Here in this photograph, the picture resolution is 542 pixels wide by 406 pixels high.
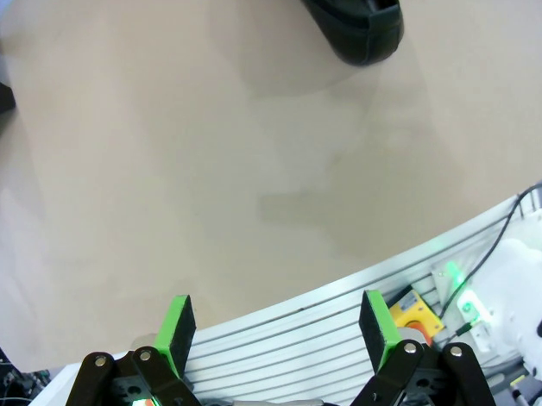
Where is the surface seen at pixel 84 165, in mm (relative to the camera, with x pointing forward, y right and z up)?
(336, -229, 48)

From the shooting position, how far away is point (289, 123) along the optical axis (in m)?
0.297

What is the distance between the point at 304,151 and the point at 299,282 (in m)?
0.141

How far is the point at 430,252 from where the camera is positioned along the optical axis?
1.444 ft

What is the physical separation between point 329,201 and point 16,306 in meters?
0.580

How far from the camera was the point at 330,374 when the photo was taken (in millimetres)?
519

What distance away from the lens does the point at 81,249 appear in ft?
1.197

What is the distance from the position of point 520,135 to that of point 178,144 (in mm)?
379

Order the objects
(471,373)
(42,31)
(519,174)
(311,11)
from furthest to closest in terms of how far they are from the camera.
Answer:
1. (42,31)
2. (519,174)
3. (311,11)
4. (471,373)

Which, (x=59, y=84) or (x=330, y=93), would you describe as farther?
(x=59, y=84)

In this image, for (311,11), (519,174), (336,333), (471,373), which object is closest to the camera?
(471,373)

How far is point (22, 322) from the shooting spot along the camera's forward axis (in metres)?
0.432

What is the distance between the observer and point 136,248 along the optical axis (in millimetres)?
351

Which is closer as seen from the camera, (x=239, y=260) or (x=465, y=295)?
(x=239, y=260)

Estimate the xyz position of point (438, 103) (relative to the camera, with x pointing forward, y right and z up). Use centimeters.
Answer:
(27.3, 16.7, 10.1)

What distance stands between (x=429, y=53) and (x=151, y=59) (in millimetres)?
289

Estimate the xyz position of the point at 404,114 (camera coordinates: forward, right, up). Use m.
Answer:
(0.280, 0.130, 0.088)

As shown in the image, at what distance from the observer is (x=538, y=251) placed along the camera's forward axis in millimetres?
387

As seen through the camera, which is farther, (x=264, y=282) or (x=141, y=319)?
(x=141, y=319)

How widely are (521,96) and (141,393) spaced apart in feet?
1.341

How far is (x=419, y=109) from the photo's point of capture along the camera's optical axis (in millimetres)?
277

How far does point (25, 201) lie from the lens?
364 millimetres

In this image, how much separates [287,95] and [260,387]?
0.534 metres
